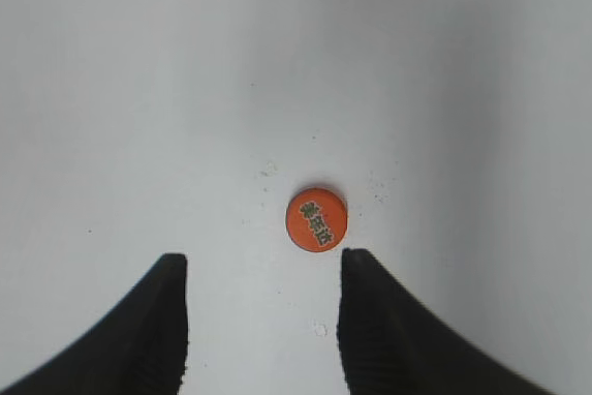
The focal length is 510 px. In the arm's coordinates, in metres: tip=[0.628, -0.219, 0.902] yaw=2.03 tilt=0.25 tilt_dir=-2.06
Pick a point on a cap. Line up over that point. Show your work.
Cap: at (317, 219)
Where the gripper would land: (298, 184)
Gap right in the image ≈ 0.009 m
Gap up in the image ≈ -0.015 m
Image right, in the arm's axes = (cos(yaw), sin(yaw)) = (cos(2.03), sin(2.03)) = (-0.443, 0.896)
Image up, in the arm's axes = (-sin(yaw), cos(yaw)) = (-0.896, -0.443)
Move = gap right × image right + gap up × image up = 0.009 × (-0.443, 0.896) + (-0.015) × (-0.896, -0.443) = (0.009, 0.015) m
Goal = tip + move = (0.628, -0.219) + (0.009, 0.015) = (0.637, -0.204) m
Length of the move = √(0.009² + 0.015²) = 0.017 m
Already lined up (within 0.02 m)? 0.017 < 0.02, so yes
